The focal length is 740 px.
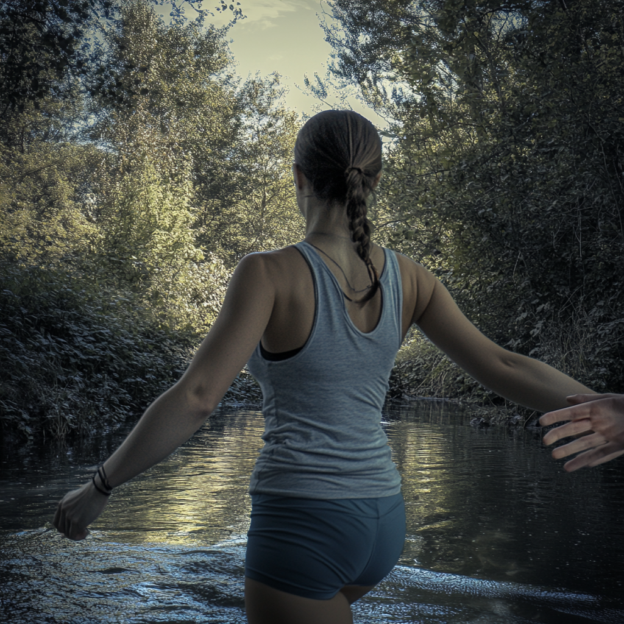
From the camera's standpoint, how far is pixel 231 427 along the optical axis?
12875 millimetres

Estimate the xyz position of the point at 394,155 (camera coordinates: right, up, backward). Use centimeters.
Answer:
(199, 377, -1778)

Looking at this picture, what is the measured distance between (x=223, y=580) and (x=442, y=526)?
6.95ft

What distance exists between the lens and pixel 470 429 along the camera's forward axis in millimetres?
12922

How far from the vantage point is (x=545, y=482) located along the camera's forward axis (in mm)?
7977

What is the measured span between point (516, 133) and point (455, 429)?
527 cm

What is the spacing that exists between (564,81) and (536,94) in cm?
59

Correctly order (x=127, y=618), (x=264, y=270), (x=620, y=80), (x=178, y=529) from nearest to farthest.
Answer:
(x=264, y=270) < (x=127, y=618) < (x=178, y=529) < (x=620, y=80)

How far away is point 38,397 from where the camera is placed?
1099 cm

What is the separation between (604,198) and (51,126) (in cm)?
2718

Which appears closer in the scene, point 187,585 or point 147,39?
point 187,585

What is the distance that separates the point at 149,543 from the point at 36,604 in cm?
126

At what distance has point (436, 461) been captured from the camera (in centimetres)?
925

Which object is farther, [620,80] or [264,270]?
[620,80]

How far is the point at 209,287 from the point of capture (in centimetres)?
2405

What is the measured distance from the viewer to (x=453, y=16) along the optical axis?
13117 mm

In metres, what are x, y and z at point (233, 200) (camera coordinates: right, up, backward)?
(-4.33, 6.13, -40.53)

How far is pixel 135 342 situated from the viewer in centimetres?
1515

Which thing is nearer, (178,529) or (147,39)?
(178,529)

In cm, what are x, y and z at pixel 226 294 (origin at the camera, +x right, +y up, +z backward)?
(-18, 4, -159)

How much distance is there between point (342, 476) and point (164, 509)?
5013 mm

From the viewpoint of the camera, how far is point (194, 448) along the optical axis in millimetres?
10258

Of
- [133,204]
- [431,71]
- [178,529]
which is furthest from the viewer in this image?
[133,204]
